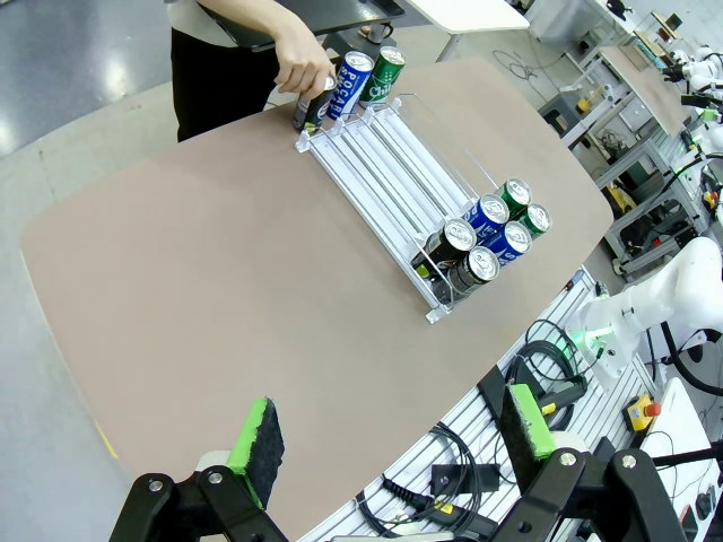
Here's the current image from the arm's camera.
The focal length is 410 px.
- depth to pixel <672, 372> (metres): 2.03
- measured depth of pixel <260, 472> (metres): 0.11
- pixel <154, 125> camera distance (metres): 1.59
